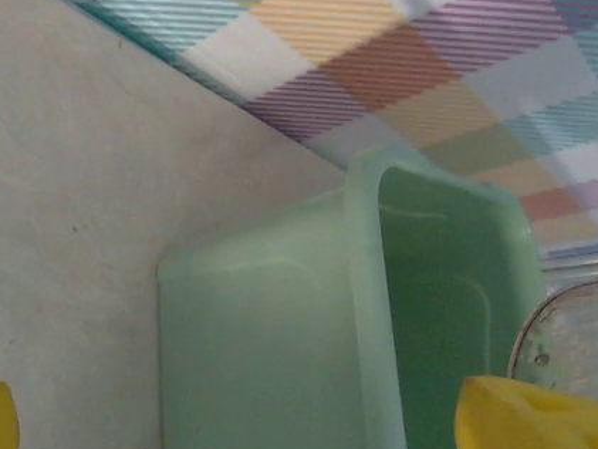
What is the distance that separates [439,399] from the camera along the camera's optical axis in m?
0.474

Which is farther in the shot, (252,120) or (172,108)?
(252,120)

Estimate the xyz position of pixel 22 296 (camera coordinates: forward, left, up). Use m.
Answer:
(0.316, 0.164, -0.043)

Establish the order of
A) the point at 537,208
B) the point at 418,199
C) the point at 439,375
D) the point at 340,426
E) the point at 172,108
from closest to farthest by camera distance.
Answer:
1. the point at 340,426
2. the point at 418,199
3. the point at 172,108
4. the point at 439,375
5. the point at 537,208

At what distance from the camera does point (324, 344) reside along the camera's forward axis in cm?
28.3

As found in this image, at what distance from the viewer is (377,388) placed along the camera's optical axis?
24.9cm

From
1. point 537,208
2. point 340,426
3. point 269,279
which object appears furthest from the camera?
point 537,208

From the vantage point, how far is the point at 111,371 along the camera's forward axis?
355 mm

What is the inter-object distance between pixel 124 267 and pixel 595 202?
58.8 cm

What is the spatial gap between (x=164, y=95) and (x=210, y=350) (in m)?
0.212

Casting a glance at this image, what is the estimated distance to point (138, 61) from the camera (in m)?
0.423

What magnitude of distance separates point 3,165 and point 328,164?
0.359 meters

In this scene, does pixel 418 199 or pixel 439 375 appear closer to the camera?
pixel 418 199

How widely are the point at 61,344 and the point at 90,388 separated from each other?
3.4cm

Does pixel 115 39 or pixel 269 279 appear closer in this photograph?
pixel 269 279

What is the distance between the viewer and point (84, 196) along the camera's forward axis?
1.189 ft

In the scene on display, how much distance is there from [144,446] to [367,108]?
1.155 feet

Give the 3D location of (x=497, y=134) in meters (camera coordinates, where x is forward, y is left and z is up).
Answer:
(0.577, -0.196, 0.090)

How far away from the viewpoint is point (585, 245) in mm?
853

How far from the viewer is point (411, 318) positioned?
49.7cm

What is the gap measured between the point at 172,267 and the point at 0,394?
0.302m

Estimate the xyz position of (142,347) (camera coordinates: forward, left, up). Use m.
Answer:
(0.378, 0.107, -0.084)

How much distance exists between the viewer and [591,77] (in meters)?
0.492
